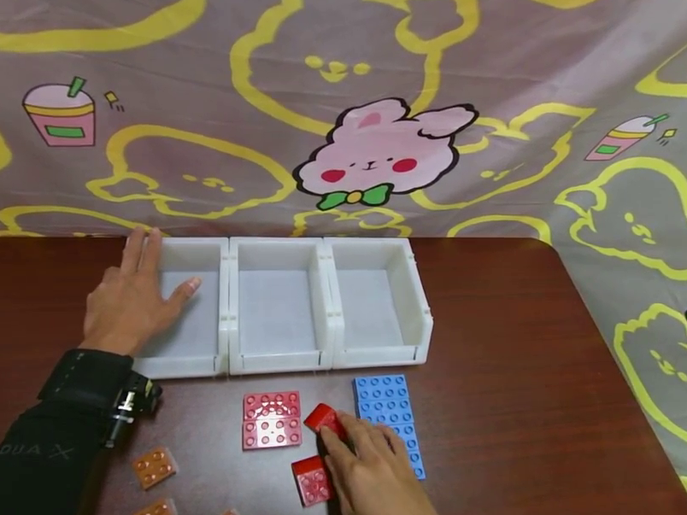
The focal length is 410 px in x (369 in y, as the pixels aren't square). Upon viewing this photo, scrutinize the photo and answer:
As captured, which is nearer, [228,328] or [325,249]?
[228,328]

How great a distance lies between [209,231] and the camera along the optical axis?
588 millimetres

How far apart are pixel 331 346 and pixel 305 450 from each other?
0.132 metres

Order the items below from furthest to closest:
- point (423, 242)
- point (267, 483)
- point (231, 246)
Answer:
point (423, 242) → point (231, 246) → point (267, 483)

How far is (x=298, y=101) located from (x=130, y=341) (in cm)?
29.4

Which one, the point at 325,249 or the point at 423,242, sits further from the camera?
the point at 423,242

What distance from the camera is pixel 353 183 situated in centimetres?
51.1

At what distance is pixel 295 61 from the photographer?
1.113 feet

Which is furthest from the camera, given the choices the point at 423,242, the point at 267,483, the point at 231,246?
the point at 423,242

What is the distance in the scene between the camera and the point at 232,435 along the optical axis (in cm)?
44.2

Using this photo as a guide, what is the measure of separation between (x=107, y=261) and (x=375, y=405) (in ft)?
1.485

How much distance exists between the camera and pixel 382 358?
1.661 ft

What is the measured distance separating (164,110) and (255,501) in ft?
1.446

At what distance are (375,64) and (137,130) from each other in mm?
236

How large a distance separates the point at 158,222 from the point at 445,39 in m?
0.423

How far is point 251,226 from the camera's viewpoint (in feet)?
1.936

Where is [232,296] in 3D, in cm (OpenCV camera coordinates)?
(-12.9, 4.9, 46.6)

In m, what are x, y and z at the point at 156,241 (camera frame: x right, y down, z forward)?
(-0.227, -0.022, 0.483)

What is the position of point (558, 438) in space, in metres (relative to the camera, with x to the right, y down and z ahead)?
(0.271, 0.254, 0.523)

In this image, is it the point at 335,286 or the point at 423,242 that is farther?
the point at 423,242

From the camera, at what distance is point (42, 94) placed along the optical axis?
336 millimetres

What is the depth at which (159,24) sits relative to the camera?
0.972ft

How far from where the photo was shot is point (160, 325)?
0.413 m
